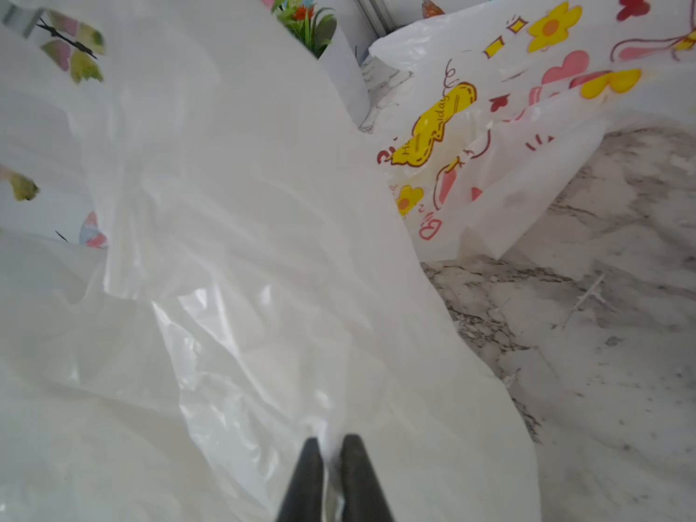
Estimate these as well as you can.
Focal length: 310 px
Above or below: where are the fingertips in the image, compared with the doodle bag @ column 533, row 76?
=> below
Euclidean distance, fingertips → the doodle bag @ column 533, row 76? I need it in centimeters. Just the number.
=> 29.9
